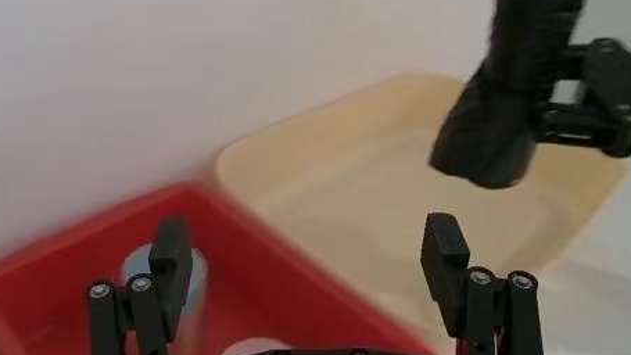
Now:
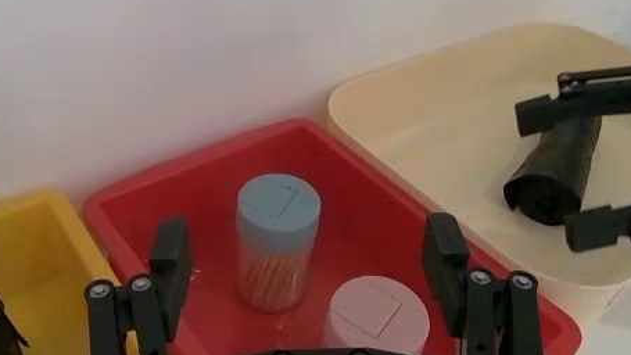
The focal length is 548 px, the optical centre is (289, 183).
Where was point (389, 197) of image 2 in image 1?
[273, 257]
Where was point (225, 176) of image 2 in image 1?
[113, 246]
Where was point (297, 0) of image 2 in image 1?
[175, 72]
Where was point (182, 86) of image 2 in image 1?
[62, 162]
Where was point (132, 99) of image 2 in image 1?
[8, 179]
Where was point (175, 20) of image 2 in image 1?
[49, 99]
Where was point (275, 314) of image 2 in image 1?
out of view
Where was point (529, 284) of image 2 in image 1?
on the gripper
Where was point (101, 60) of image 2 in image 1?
out of view
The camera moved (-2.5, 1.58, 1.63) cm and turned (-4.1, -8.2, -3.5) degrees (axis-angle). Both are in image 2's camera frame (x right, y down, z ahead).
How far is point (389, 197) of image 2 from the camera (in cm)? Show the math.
Same point in image 1: (273, 257)
Lens distortion: small
Without the rotation = (273, 257) rotated by (4.1, 8.2, 3.5) degrees = (348, 219)
Parallax in x = 348 − 389 = -41 px
Pixels from centre = 348 − 289 = 59 px
Depth = (focal length × move right − pixels from centre × move ahead) ÷ parallax = (548 × (-2.5) − 59 × 1.63) ÷ (-41) = (-1370 − 96.17) ÷ (-41) = -1466.17 ÷ (-41) = 35.8 cm
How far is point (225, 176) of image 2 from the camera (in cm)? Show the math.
Same point in image 1: (113, 246)
Lens distortion: small
Without the rotation = (113, 246) rotated by (4.1, 8.2, 3.5) degrees = (195, 197)
Parallax in x = 195 − 225 = -30 px
Pixels from centre = 195 − 289 = -94 px
Depth = (focal length × move right − pixels from centre × move ahead) ÷ parallax = (548 × (-2.5) − (-94) × 1.63) ÷ (-30) = (-1370 − (-153.22)) ÷ (-30) = -1216.78 ÷ (-30) = 40.6 cm
